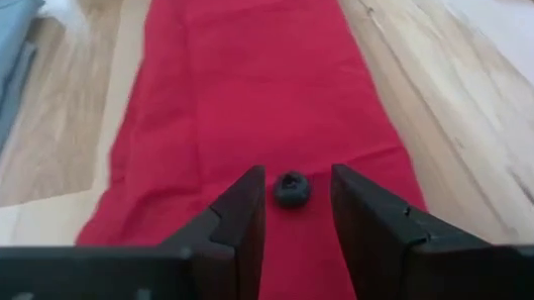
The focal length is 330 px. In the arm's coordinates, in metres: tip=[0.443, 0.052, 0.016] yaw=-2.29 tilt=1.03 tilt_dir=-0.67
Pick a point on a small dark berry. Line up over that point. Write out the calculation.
Small dark berry: at (292, 187)
Going straight down, the gripper lands at: (299, 201)
Gap right in the picture ≈ -0.002 m
Gap up in the picture ≈ 0.006 m
Picture right, in the arm's axes = (cos(yaw), sin(yaw)) = (cos(-2.29), sin(-2.29)) = (-0.659, -0.752)
Picture up, in the arm's axes = (-sin(yaw), cos(yaw)) = (0.752, -0.659)
Move = gap right · picture right + gap up · picture up = -0.002 · (-0.659, -0.752) + 0.006 · (0.752, -0.659) = (0.006, -0.002) m
New position = tip + move = (0.443, 0.052) + (0.006, -0.002) = (0.449, 0.050) m
Length of the move = √(0.006² + (-0.002)²) = 0.006 m
Lined up before moving (within 0.02 m)? 0.006 < 0.02, so yes
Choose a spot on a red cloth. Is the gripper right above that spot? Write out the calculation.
Red cloth: at (247, 88)
Going straight down, the gripper lands at: (299, 201)
Gap right in the picture ≈ -0.023 m
Gap up in the picture ≈ 0.063 m
Picture right, in the arm's axes = (cos(yaw), sin(yaw)) = (cos(-2.29), sin(-2.29)) = (-0.659, -0.752)
Picture up, in the arm's axes = (-sin(yaw), cos(yaw)) = (0.752, -0.659)
Move = gap right · picture right + gap up · picture up = -0.023 · (-0.659, -0.752) + 0.063 · (0.752, -0.659) = (0.063, -0.024) m
New position = tip + move = (0.443, 0.052) + (0.063, -0.024) = (0.506, 0.028) m
Length of the move = √(0.063² + (-0.024)²) = 0.067 m
Lined up (within 0.02 m)? 0.067 ≥ 0.02, so no
